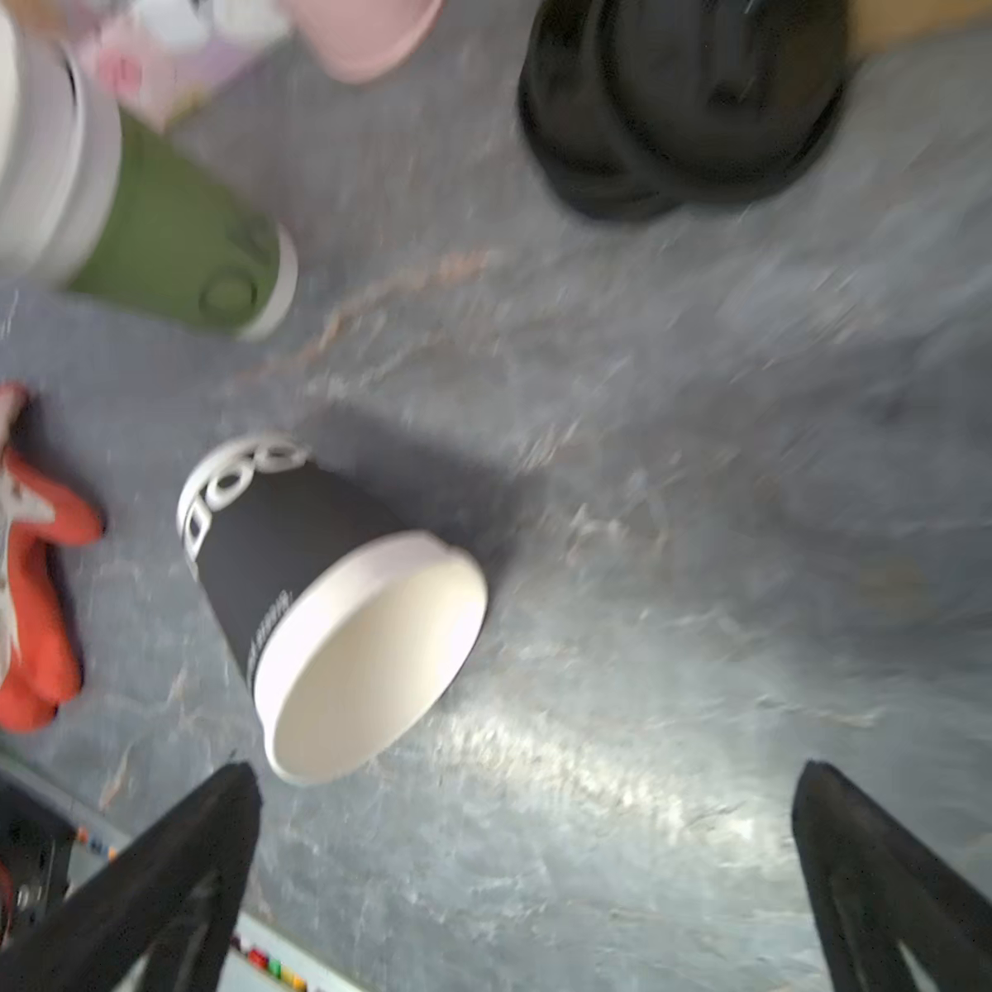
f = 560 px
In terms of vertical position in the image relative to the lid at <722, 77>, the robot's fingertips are further down.
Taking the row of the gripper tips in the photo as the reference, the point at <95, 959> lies below it.
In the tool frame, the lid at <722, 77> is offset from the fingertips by 2 inches right, 5 inches up and 6 inches forward.
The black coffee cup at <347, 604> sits 3 inches from the gripper's fingertips.
